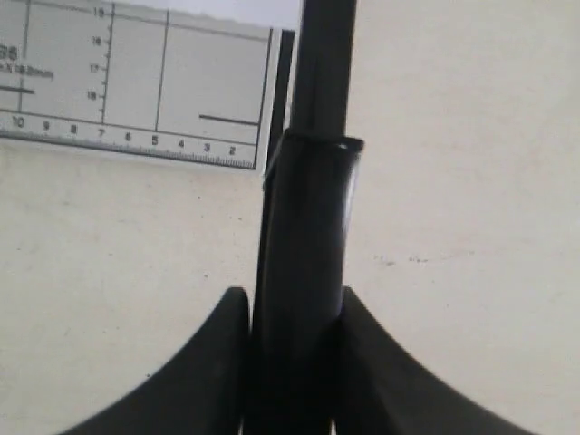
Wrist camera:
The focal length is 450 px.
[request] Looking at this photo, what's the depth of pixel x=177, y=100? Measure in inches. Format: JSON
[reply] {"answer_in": 6.9}
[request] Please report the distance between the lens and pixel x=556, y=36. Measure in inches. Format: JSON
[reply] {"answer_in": 8.9}
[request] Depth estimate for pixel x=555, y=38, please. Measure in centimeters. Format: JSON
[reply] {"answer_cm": 22.7}
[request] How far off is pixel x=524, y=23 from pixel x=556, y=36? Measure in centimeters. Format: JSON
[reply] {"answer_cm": 1.9}
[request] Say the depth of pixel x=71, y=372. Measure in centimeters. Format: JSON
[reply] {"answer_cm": 21.5}
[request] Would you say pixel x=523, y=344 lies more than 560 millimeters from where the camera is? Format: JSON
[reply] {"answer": false}
